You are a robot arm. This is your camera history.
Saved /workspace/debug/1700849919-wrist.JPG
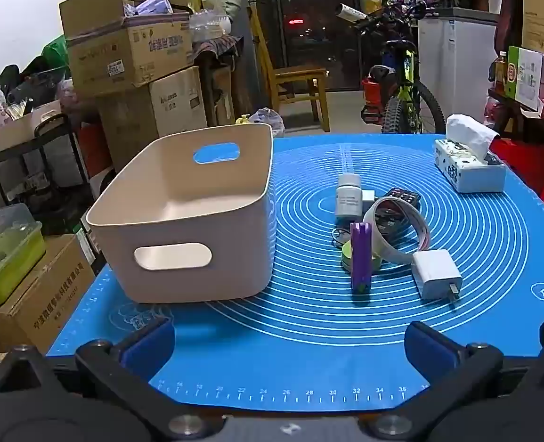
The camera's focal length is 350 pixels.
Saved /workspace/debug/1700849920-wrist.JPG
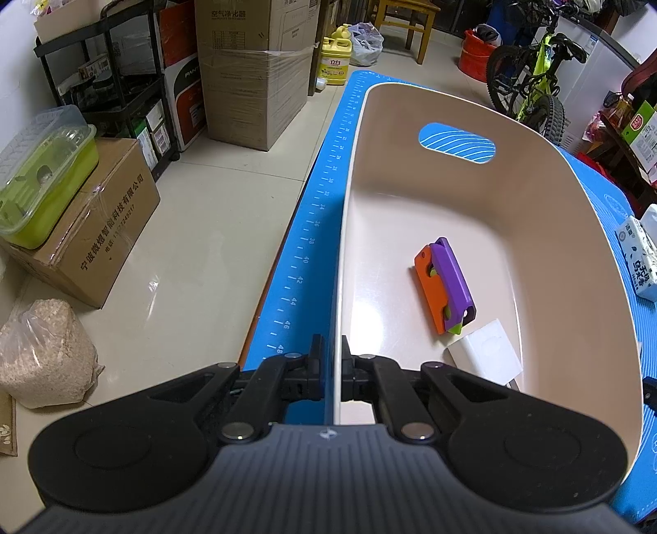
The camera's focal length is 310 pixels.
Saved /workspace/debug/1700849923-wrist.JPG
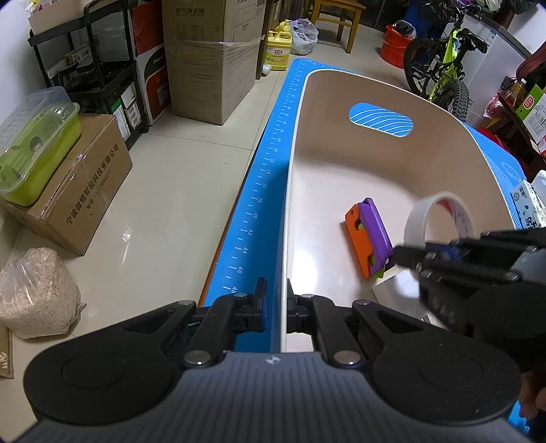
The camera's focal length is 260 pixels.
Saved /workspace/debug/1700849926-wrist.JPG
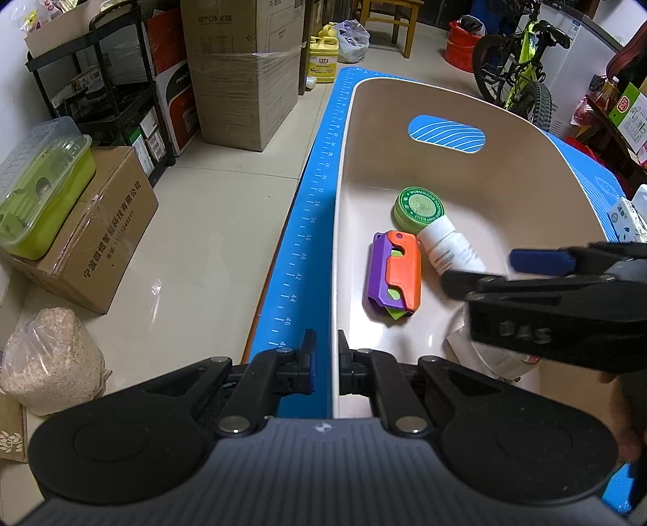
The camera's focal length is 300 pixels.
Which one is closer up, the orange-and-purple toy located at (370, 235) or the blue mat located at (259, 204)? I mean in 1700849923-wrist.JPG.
orange-and-purple toy

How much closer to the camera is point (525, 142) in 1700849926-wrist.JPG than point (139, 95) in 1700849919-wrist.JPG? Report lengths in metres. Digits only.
0.835

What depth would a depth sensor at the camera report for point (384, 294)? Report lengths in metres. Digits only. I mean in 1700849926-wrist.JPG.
0.219

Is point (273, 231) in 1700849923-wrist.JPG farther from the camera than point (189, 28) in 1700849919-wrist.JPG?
no

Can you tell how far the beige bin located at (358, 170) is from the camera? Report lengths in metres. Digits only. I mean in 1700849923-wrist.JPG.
0.303

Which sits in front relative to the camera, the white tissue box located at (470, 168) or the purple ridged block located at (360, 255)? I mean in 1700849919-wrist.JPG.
purple ridged block

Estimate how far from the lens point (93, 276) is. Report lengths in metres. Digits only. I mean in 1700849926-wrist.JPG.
0.569

